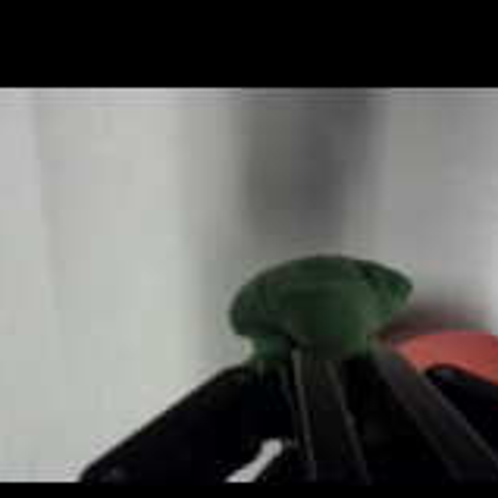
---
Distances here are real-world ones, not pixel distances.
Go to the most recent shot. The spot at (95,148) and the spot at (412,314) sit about 12.2 in from each other.
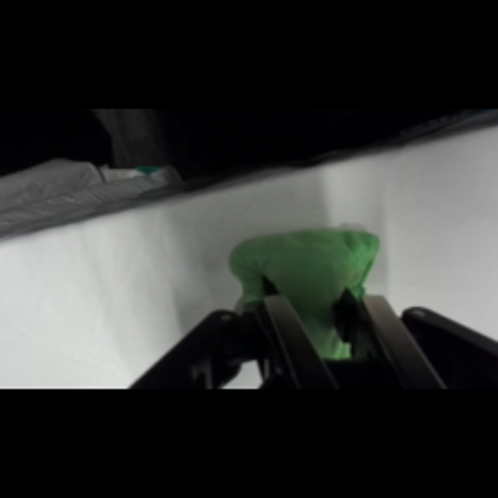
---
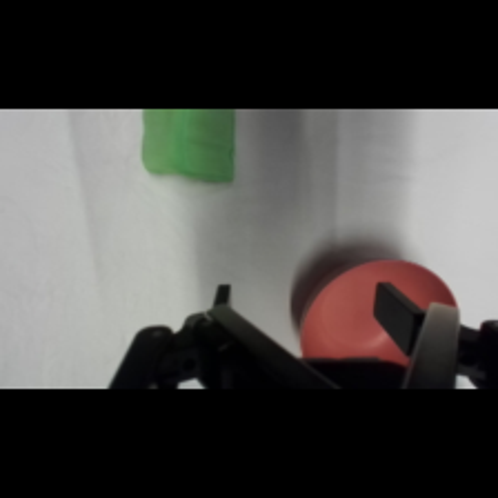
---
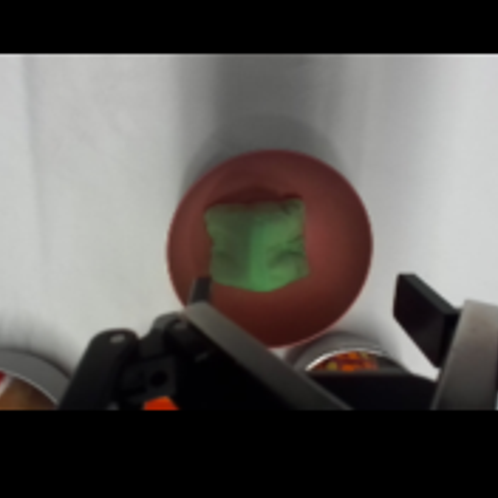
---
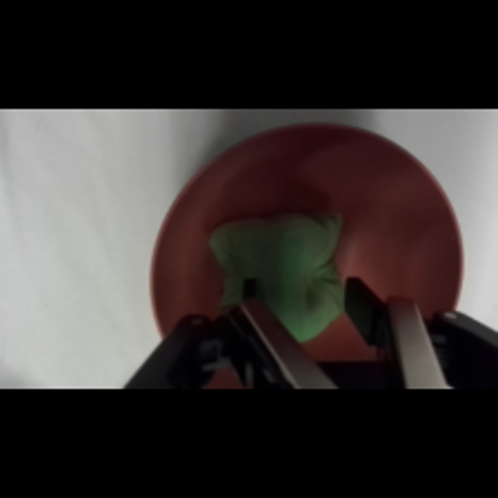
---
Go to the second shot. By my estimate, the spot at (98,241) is 6.5 in from the camera.
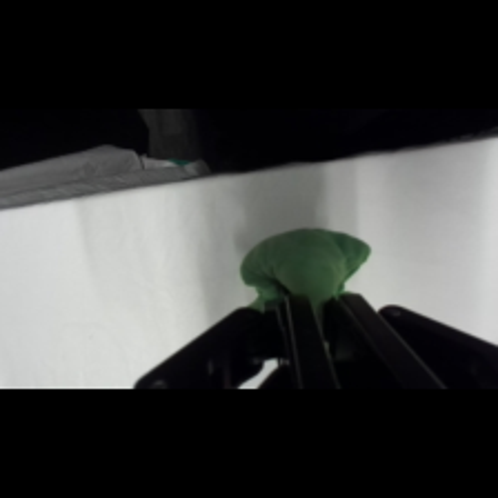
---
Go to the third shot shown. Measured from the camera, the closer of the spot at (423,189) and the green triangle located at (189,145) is the green triangle located at (189,145).
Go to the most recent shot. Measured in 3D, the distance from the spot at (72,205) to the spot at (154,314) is 4.9 in.
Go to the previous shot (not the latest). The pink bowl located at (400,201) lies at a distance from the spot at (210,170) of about 4.6 in.
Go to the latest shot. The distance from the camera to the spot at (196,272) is 9.8 in.
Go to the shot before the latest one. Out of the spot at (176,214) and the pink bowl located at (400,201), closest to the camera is the spot at (176,214).
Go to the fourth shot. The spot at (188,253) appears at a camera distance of 12.2 in.
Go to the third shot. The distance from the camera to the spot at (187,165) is 10.6 in.
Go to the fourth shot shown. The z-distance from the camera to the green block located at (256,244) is 12.7 in.
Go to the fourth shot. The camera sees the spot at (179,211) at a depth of 10.9 in.
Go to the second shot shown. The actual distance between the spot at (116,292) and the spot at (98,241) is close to 1.3 in.
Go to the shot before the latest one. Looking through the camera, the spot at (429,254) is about 6.7 in away.
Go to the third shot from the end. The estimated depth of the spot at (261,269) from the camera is 12.9 in.
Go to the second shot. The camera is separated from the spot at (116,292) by 6.8 in.
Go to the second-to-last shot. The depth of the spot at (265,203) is 7.4 in.
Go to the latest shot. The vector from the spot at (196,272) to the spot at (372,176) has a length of 6.8 in.
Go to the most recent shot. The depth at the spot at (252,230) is 9.4 in.
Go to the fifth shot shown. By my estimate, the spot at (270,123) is 7.2 in from the camera.
